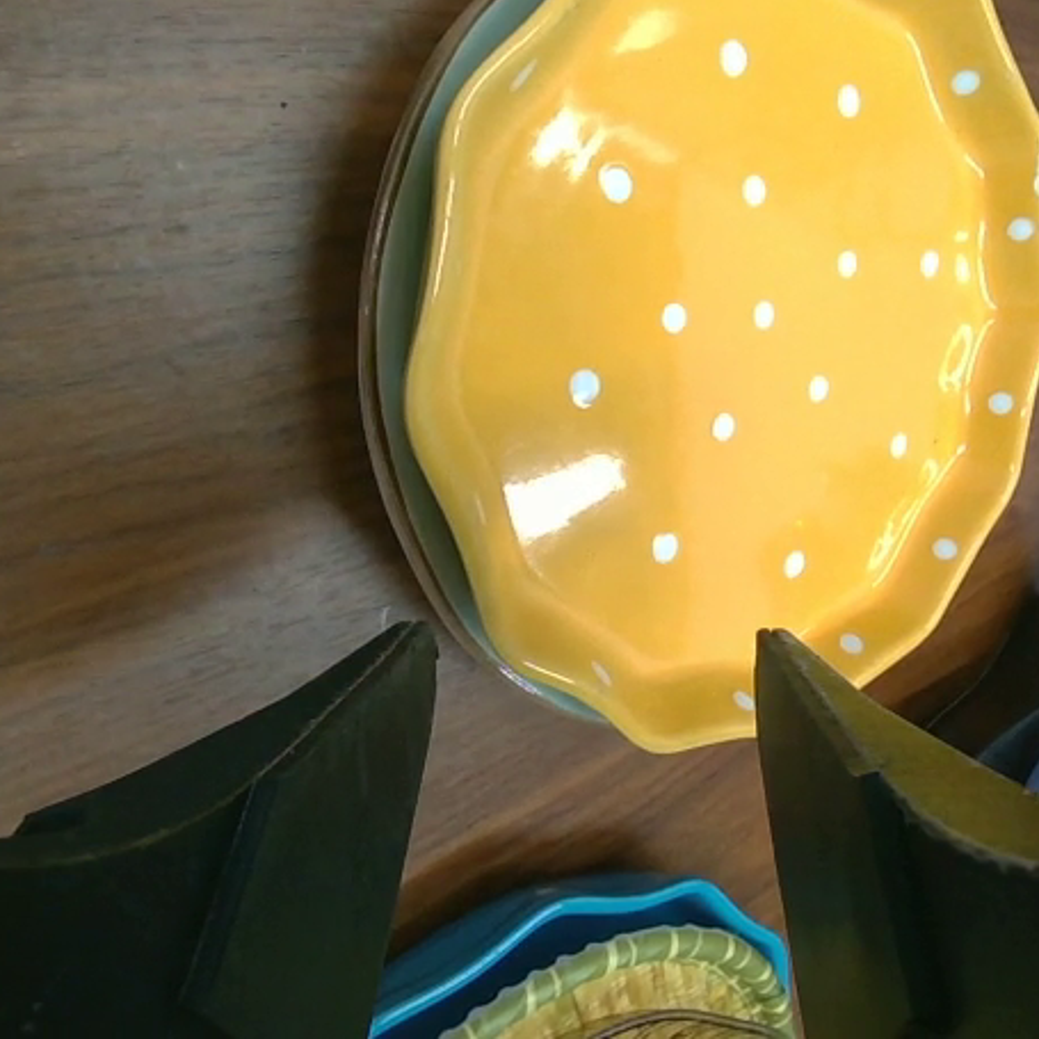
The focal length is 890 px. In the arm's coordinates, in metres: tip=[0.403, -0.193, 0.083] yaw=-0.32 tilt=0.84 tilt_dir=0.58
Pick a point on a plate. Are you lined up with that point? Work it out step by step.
Plate: pixel (736, 313)
Spot straight below the gripper: (504, 593)
Offset right in the image ≈ 0.066 m
Offset up in the image ≈ 0.052 m
Image right, in the arm's axes = (cos(yaw), sin(yaw)) = (cos(-0.32), sin(-0.32)) = (0.949, -0.315)
Image up, in the arm's axes = (-sin(yaw), cos(yaw)) = (0.315, 0.949)
Move = offset right × image right + offset up × image up = 0.066 × (0.949, -0.315) + 0.052 × (0.315, 0.949) = (0.079, 0.029) m
Target = tip + move = (0.403, -0.193) + (0.079, 0.029) = (0.482, -0.164) m
Distance to move = √(0.079² + 0.029²) = 0.084 m
Lined up (within 0.02 m)? 0.084 ≥ 0.02, so no
